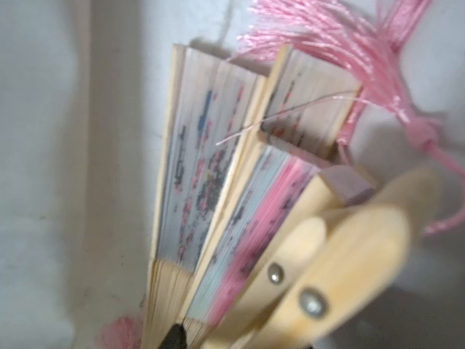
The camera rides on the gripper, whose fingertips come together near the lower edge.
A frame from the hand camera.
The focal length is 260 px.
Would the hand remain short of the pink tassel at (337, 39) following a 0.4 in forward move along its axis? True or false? True.
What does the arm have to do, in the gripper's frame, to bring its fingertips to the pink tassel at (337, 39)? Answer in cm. right by 2.9 / up by 9.2 / forward by 2.5
